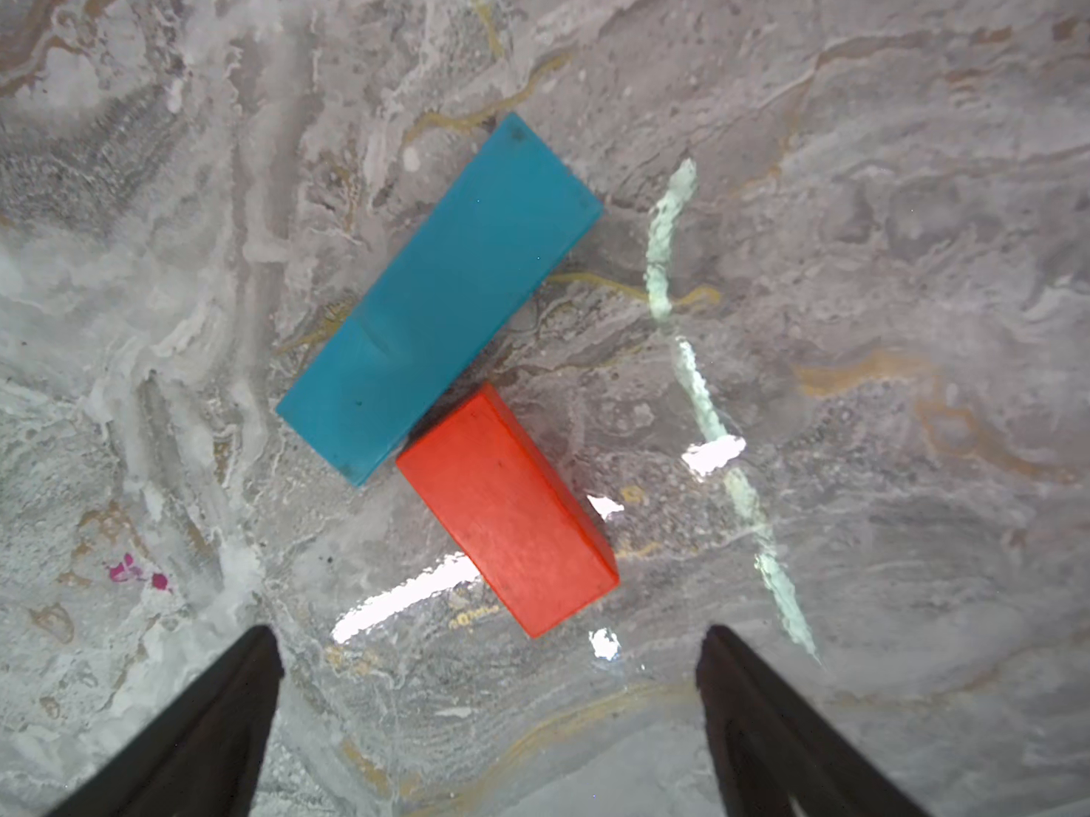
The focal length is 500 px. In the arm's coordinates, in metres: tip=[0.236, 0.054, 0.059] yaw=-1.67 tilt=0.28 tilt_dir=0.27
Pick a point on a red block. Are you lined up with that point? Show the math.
Red block: pixel (504, 508)
Going straight down, the gripper lands at: (500, 550)
Error right in the image: about 0.001 m
Error up in the image: about 0.012 m
Image right, in the arm's axes = (cos(yaw), sin(yaw)) = (cos(-1.67), sin(-1.67)) = (-0.099, -0.995)
Image up, in the arm's axes = (-sin(yaw), cos(yaw)) = (0.995, -0.099)
Move = error right * image right + error up * image up = 0.001 * (-0.099, -0.995) + 0.012 * (0.995, -0.099) = (0.012, -0.002) m
Goal = tip + move = (0.236, 0.054) + (0.012, -0.002) = (0.248, 0.052) m
Distance to move = sqrt(0.012^2 + (-0.002)^2) = 0.012 m
Lined up (within 0.02 m)? 0.012 < 0.02, so yes
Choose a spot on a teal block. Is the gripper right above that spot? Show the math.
Teal block: pixel (441, 298)
Going straight down, the gripper lands at: (500, 550)
Error right in the image: about -0.014 m
Error up in the image: about 0.062 m
Image right, in the arm's axes = (cos(yaw), sin(yaw)) = (cos(-1.67), sin(-1.67)) = (-0.099, -0.995)
Image up, in the arm's axes = (-sin(yaw), cos(yaw)) = (0.995, -0.099)
Move = error right * image right + error up * image up = -0.014 * (-0.099, -0.995) + 0.062 * (0.995, -0.099) = (0.063, 0.008) m
Goal = tip + move = (0.236, 0.054) + (0.063, 0.008) = (0.299, 0.062) m
Distance to move = sqrt(0.063^2 + 0.008^2) = 0.064 m
Lined up (within 0.02 m)? 0.064 >= 0.02, so no
